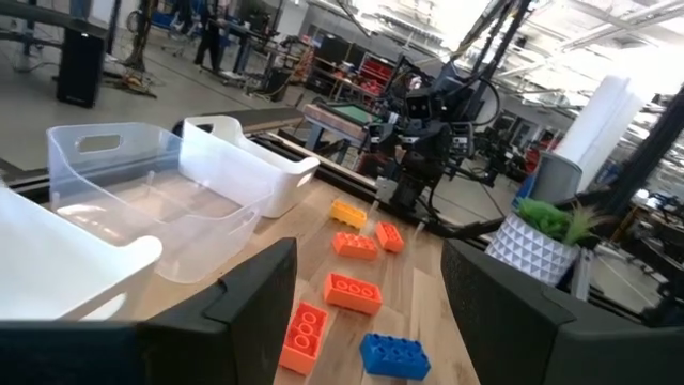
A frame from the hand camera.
greater camera distance (the small blue studded plastic brick at (395, 358), the orange-yellow block at (355, 246))	the orange-yellow block
the orange three-stud block at (350, 293) span across	0.04 m
the orange three-stud block at (350, 293) major axis length	0.07 m
the orange three-stud block at (350, 293) / the orange-yellow block at (355, 246) distance	0.12 m
